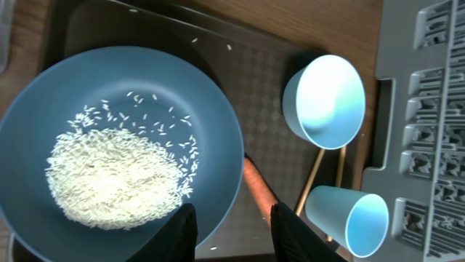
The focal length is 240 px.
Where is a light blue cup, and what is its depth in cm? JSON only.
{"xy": [347, 212], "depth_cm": 26.9}
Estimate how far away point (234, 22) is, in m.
0.290
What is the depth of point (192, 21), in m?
0.268
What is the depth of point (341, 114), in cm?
33.8
